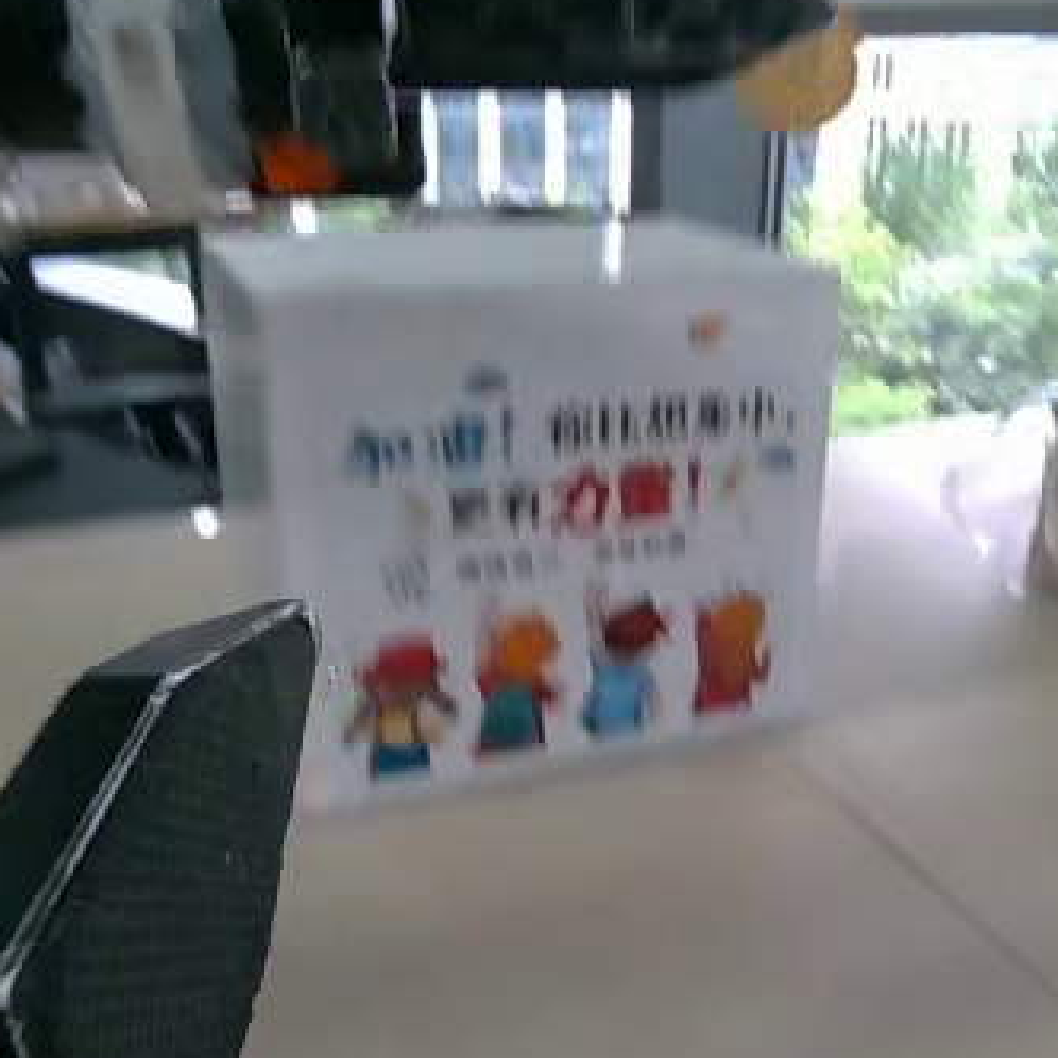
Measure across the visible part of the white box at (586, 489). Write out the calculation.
Real size ≈ 15.3 cm
Endpoints: (270, 524), (825, 464)
Size in the image = √((825 - 270)² + (524 - 464)²) = 558 px
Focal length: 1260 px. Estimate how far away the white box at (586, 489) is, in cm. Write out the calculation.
Depth = focal length · real size / size in the image = 1260 · 15.3 / 558 = 34.5 cm
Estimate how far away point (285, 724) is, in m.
0.091
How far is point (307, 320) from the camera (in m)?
0.282
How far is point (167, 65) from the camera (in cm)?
19.2
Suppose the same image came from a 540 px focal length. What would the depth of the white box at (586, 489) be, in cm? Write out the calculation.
Depth = focal length · real size / size in the image = 540 · 15.3 / 558 = 14.8 cm
